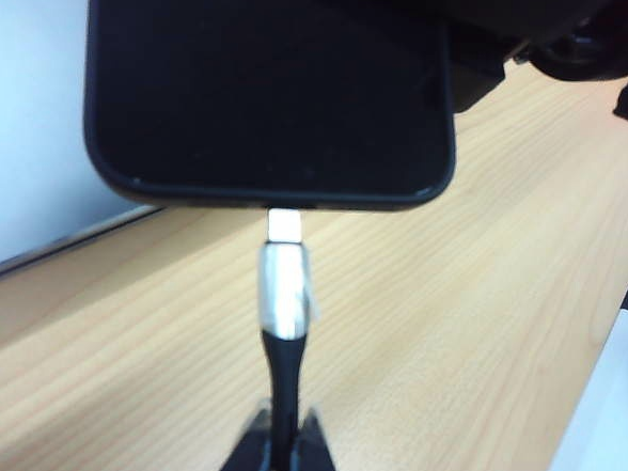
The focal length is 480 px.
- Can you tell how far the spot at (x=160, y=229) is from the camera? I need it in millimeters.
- Somewhere near 193 mm.
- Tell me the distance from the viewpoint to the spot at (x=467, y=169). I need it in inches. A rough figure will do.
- About 13 in.
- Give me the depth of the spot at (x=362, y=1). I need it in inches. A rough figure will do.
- The spot at (x=362, y=1) sits about 4 in away.
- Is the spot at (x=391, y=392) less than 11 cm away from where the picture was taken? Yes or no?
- No
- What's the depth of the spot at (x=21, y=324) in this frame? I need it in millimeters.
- I'd say 154 mm.
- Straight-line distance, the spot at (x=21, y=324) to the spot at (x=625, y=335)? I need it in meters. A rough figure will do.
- That's roughly 0.36 m.
